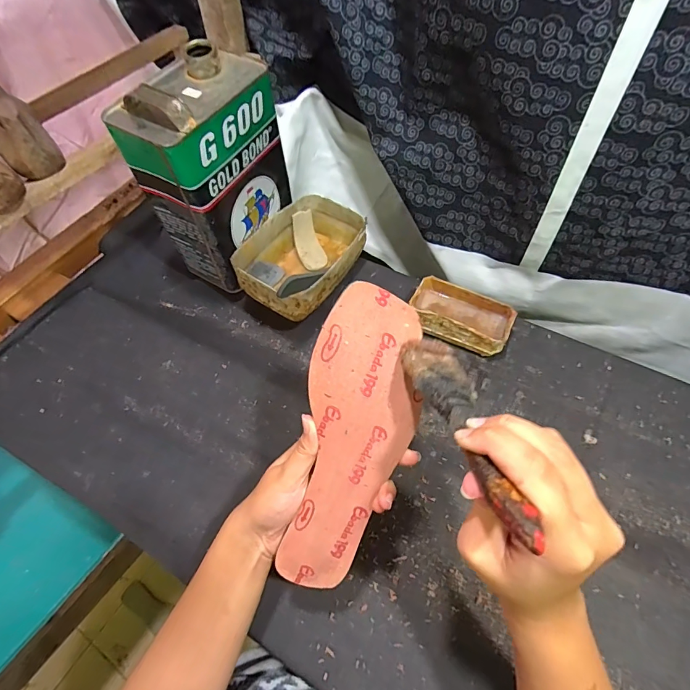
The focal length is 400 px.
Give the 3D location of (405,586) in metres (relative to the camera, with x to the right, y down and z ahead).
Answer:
(0.058, 0.231, 0.387)

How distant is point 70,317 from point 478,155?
0.623 meters

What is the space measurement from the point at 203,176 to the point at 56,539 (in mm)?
633

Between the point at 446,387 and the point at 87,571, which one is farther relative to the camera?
the point at 87,571

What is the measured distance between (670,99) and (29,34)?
1.036m

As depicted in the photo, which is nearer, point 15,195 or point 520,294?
point 15,195

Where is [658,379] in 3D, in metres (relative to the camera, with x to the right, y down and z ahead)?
(0.380, 0.042, 0.491)

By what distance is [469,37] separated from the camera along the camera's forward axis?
0.466 meters

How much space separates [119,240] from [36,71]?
46.7cm

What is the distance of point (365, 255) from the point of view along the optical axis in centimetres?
85.1

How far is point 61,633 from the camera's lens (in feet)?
2.857

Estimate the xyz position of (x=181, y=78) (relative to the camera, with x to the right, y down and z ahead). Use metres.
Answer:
(-0.182, -0.297, 0.450)

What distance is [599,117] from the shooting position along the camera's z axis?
462mm

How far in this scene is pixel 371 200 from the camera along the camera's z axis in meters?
0.786

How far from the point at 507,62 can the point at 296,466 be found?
0.494 meters

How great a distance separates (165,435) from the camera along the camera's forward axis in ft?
1.575

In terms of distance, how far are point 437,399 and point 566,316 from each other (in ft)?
1.957

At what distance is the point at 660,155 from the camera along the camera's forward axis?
46.8 centimetres

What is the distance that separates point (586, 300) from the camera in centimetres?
68.6

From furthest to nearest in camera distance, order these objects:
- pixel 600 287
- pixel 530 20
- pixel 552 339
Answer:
pixel 600 287
pixel 552 339
pixel 530 20

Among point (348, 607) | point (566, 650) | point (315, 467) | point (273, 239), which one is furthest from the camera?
point (273, 239)

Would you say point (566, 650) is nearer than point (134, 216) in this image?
Yes

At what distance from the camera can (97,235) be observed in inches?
25.82
